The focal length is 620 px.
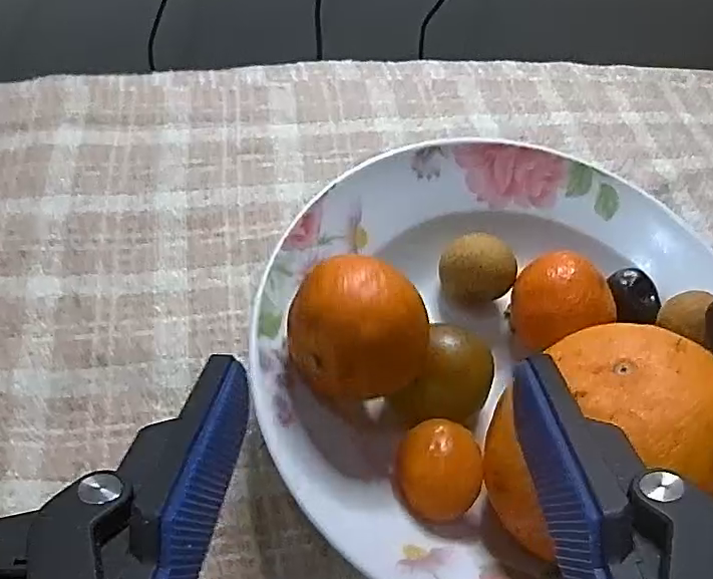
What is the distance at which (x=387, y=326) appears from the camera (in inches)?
6.14

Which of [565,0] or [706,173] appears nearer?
[706,173]

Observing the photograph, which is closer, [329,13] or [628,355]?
[628,355]

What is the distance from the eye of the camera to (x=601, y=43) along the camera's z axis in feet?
1.585

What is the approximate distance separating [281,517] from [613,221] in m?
0.163

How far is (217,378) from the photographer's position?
112 millimetres

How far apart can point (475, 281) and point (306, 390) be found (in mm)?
71

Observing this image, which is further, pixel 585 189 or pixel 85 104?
pixel 85 104

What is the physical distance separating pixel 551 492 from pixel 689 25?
0.552 m

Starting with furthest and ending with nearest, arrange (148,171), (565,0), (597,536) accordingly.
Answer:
(565,0)
(148,171)
(597,536)

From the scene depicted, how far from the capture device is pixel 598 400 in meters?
0.138

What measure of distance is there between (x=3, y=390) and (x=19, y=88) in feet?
0.522

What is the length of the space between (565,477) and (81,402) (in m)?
0.153

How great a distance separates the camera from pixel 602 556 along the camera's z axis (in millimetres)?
71

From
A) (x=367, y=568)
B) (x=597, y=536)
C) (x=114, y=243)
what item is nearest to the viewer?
(x=597, y=536)

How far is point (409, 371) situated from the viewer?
16.5 centimetres

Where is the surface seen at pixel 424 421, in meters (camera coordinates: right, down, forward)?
(0.019, 0.037, 0.168)

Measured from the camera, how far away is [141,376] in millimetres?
191

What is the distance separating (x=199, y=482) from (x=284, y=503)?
0.091 meters

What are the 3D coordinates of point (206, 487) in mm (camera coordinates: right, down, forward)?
(-24, 32, 94)

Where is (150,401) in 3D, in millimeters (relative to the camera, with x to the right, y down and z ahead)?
(-65, 37, 187)

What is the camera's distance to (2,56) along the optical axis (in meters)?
0.389

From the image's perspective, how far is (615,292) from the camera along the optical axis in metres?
0.203
